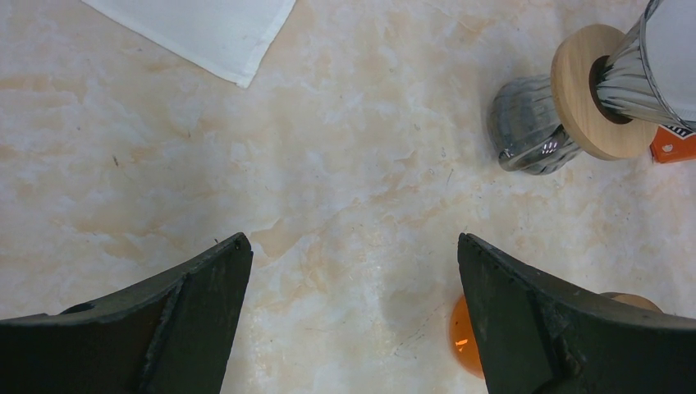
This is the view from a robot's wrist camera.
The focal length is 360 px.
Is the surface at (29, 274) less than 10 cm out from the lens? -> No
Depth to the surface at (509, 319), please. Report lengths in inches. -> 4.0
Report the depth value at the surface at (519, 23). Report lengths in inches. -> 16.7
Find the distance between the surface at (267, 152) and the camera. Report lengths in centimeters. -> 30.6
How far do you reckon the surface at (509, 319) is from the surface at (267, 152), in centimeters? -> 24.8
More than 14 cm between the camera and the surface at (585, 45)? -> Yes
